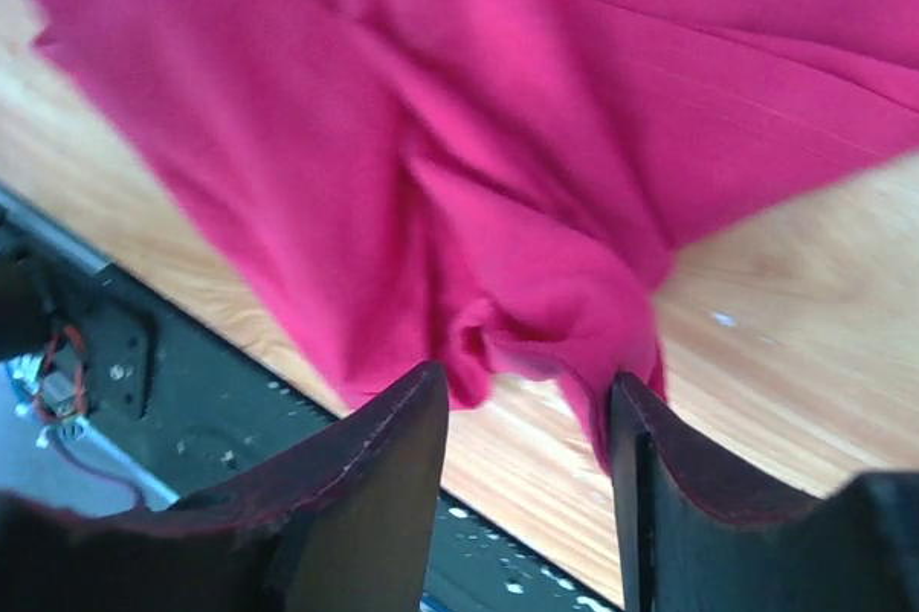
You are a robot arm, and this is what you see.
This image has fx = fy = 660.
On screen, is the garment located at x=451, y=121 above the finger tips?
Yes.
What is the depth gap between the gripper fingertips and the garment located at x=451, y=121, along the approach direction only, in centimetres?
9.5 centimetres.
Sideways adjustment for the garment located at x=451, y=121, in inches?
1.0 inches left.
